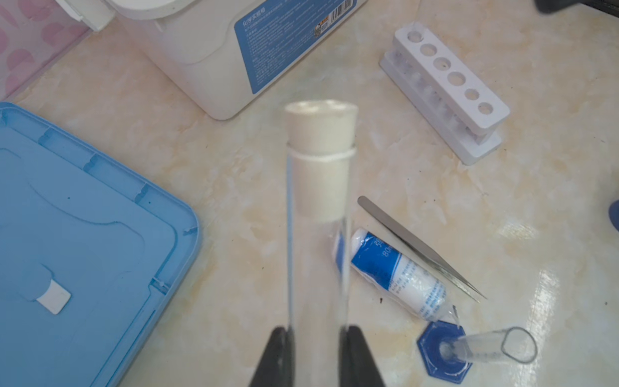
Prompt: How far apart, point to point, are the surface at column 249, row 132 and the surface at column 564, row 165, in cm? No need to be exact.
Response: 33 centimeters

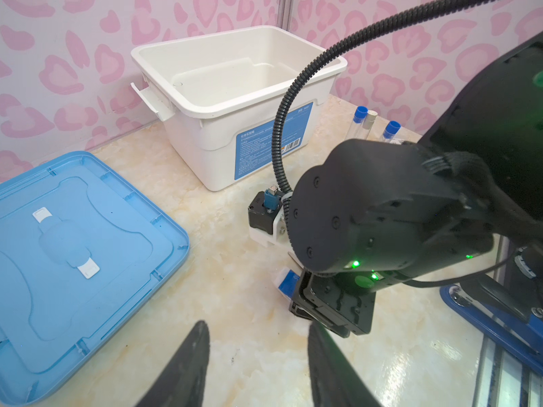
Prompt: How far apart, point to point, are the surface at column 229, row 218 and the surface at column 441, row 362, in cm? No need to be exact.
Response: 34 centimeters

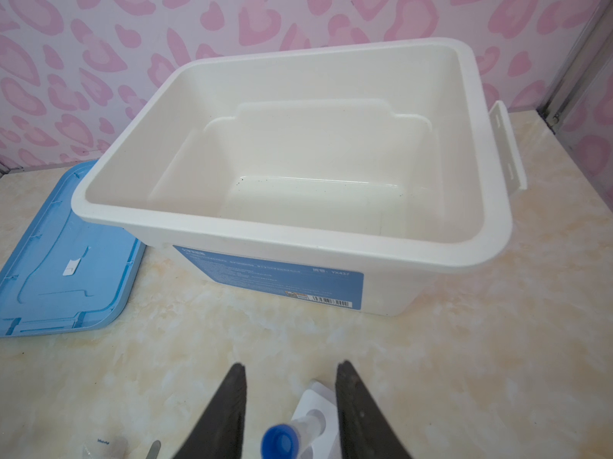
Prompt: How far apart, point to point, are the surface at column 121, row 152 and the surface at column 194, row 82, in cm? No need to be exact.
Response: 14 centimeters

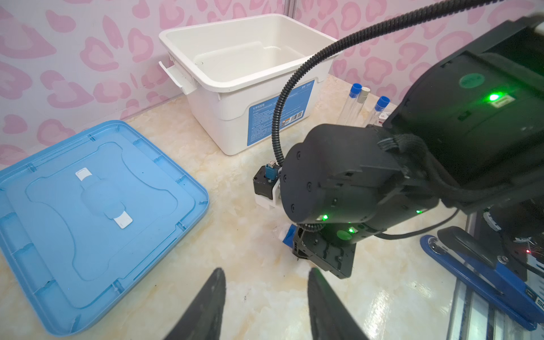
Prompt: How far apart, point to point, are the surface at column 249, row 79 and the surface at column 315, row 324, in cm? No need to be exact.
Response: 29 centimeters

